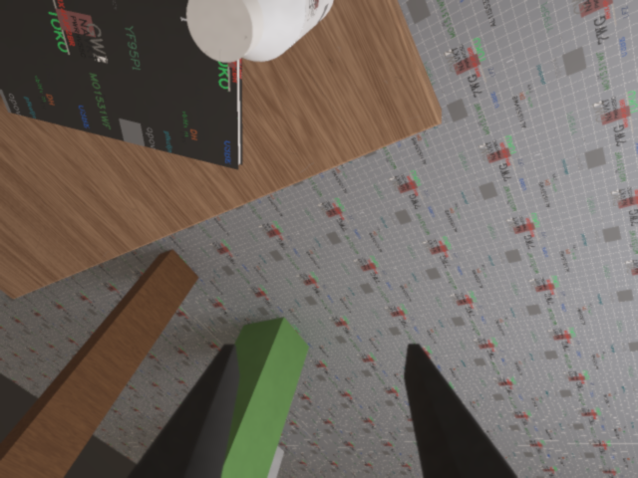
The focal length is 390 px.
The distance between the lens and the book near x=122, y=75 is 0.32 meters.
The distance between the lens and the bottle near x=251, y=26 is 0.16 meters.
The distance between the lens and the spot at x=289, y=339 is 2.04 meters.
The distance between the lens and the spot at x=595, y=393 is 1.84 meters.
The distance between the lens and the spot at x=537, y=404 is 2.00 meters.
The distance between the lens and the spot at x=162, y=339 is 2.54 meters.
